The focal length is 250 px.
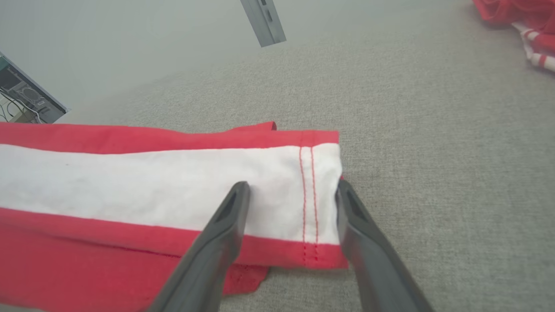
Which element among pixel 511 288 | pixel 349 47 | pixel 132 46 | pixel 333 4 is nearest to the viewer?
pixel 511 288

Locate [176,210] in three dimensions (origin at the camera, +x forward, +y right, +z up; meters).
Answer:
(0.126, -0.051, -0.028)

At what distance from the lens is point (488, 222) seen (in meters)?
0.112

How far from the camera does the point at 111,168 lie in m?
0.145

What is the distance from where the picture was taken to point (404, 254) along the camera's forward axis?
117mm

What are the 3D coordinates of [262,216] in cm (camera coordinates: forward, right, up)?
(11.2, -0.7, -2.8)

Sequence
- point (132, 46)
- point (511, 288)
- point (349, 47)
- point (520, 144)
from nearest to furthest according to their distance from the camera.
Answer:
point (511, 288)
point (520, 144)
point (349, 47)
point (132, 46)

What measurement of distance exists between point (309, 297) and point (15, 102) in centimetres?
181.1

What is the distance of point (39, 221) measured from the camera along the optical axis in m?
0.149

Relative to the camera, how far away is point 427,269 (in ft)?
0.359

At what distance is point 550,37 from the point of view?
6.19 inches

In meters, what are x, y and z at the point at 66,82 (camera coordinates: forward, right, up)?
(0.934, -0.787, 0.274)

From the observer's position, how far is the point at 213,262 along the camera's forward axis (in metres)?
0.071

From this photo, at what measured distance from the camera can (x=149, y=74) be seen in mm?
828

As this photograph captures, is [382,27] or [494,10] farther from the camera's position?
[382,27]

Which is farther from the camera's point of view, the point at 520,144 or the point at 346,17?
the point at 346,17

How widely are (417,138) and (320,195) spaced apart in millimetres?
94

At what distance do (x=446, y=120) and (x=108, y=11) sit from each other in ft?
2.859

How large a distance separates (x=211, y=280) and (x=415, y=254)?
0.328 ft

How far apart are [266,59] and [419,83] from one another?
205 mm

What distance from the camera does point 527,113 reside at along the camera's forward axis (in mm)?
141

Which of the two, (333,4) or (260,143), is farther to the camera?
(333,4)

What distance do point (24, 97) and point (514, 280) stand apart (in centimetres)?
187.8
